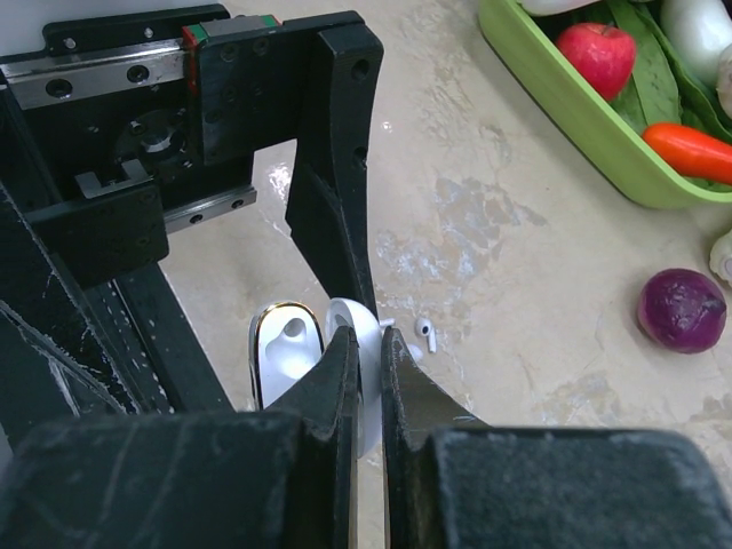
How far would I have to move to get from point (676, 245) to point (605, 413) in a straight line?
1) 0.366 metres
2) 0.697 metres
3) 1.329 metres
4) 0.192 metres
Answer: 4
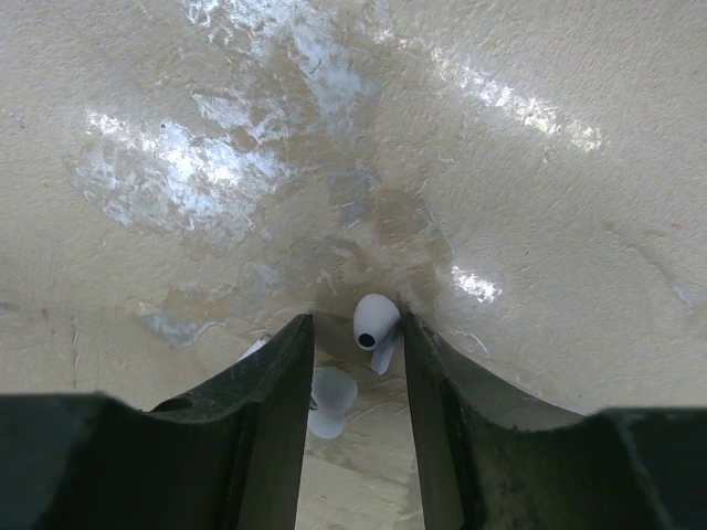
How far would I have to move to get from point (282, 155) to point (285, 286) in a straight line?
1) 0.021 metres
2) 0.043 metres
Answer: 2
